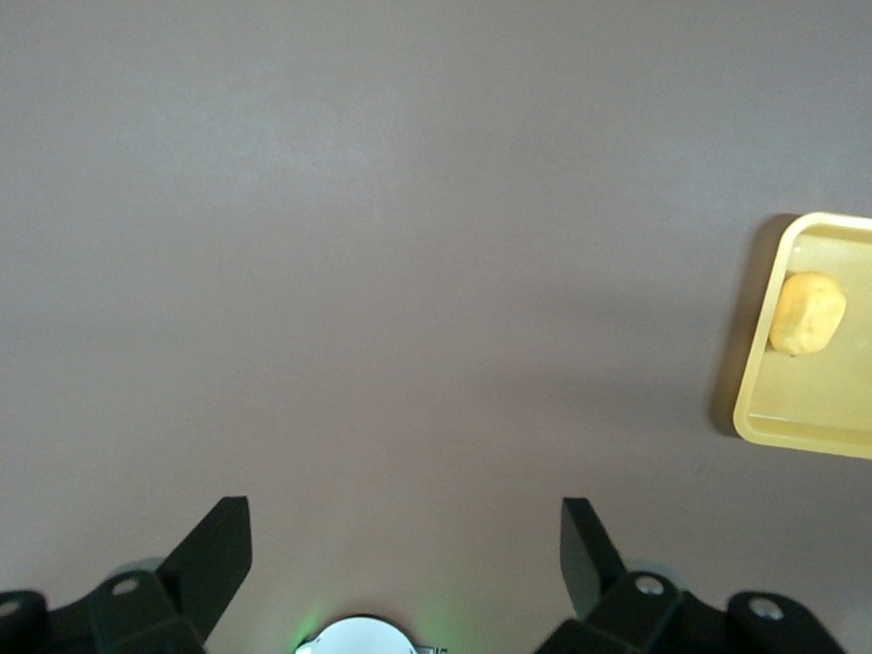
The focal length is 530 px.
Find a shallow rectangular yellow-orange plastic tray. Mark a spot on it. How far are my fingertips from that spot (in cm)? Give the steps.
Where the fingertips would meet: pixel (407, 532), depth ≈ 16.4 cm
Shallow rectangular yellow-orange plastic tray: pixel (763, 423), depth ≈ 61.0 cm
Forward = object depth - fingertip depth = 61.0 - 16.4 = 44.6 cm
Right of the fingertips ≈ 38.7 cm
Down from the fingertips ≈ 4.3 cm
Total distance = √(forward² + right² + down²) = √(44.6² + 38.7² + 4.3²) = 59.2 cm
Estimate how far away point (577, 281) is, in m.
0.593
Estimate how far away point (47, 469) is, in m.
0.668
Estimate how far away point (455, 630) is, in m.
0.697
